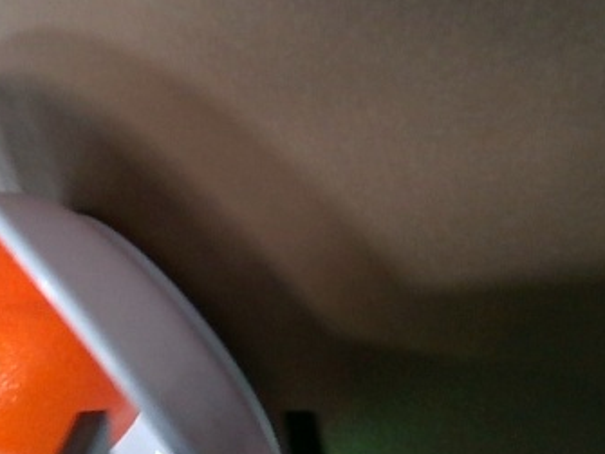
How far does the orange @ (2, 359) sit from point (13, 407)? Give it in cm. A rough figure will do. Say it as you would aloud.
one centimetre
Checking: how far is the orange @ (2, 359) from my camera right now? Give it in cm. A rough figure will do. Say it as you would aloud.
sixteen centimetres
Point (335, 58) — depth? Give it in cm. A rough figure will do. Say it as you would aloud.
ten centimetres
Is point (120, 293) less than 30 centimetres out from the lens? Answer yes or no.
yes
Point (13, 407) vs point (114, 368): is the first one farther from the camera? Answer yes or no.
yes
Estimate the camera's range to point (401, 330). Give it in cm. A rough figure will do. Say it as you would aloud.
twelve centimetres
